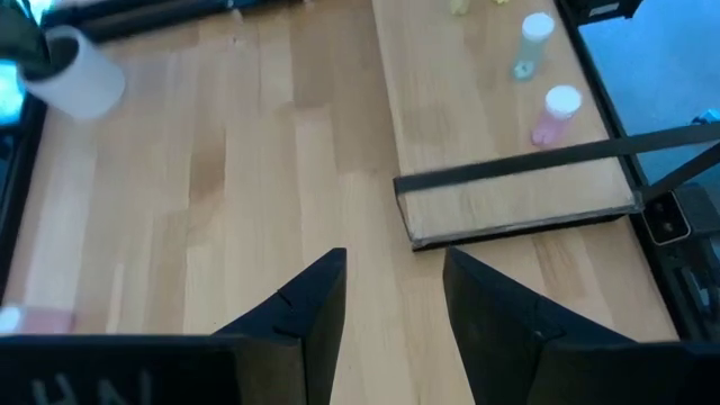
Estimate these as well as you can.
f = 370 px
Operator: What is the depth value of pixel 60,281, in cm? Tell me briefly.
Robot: It's roughly 43.7 centimeters from the lens.
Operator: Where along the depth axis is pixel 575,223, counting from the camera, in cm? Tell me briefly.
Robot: It's roughly 35.1 centimeters from the lens.
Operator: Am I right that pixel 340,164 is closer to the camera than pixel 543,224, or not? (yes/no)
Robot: no
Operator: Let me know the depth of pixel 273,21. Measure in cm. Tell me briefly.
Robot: 53.0 centimeters from the camera.
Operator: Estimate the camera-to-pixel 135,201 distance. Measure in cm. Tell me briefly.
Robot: About 45.9 centimeters from the camera.
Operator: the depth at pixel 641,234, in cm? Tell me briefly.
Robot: The depth is 34.7 centimeters.
